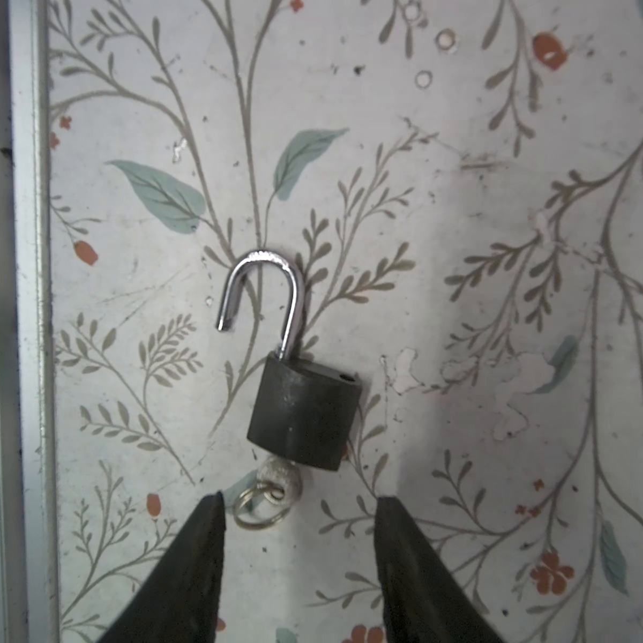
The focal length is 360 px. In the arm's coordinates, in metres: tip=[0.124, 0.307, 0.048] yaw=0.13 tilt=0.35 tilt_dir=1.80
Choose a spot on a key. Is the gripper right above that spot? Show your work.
Key: pixel (279, 478)
Going straight down, the gripper lands at: (299, 472)
Error right in the image ~ -0.007 m
Error up in the image ~ -0.007 m
Image right, in the arm's axes = (cos(yaw), sin(yaw)) = (cos(0.13), sin(0.13)) = (0.992, 0.130)
Image up, in the arm's axes = (-sin(yaw), cos(yaw)) = (-0.130, 0.992)
Move = error right * image right + error up * image up = -0.007 * (0.992, 0.130) + (-0.007) * (-0.130, 0.992) = (-0.006, -0.008) m
Goal = tip + move = (0.124, 0.307) + (-0.006, -0.008) = (0.118, 0.299) m
Length of the move = sqrt((-0.006)**2 + (-0.008)**2) = 0.010 m
Lined up (within 0.02 m)? 0.010 < 0.02, so yes
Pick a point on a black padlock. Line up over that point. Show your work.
Black padlock: pixel (305, 414)
Going straight down, the gripper lands at: (299, 472)
Error right in the image ~ 0.002 m
Error up in the image ~ 0.019 m
Image right, in the arm's axes = (cos(yaw), sin(yaw)) = (cos(0.13), sin(0.13)) = (0.992, 0.130)
Image up, in the arm's axes = (-sin(yaw), cos(yaw)) = (-0.130, 0.992)
Move = error right * image right + error up * image up = 0.002 * (0.992, 0.130) + 0.019 * (-0.130, 0.992) = (0.000, 0.019) m
Goal = tip + move = (0.124, 0.307) + (0.000, 0.019) = (0.124, 0.326) m
Length of the move = sqrt(0.000**2 + 0.019**2) = 0.019 m
Lined up to begin with (within 0.02 m)? 0.019 < 0.02, so yes
